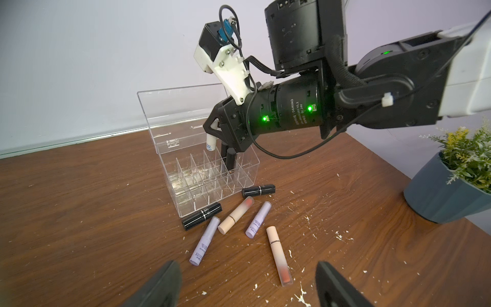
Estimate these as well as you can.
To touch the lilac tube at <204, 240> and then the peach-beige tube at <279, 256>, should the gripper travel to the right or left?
Right

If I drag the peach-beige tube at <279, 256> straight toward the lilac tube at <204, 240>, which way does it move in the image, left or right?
Left

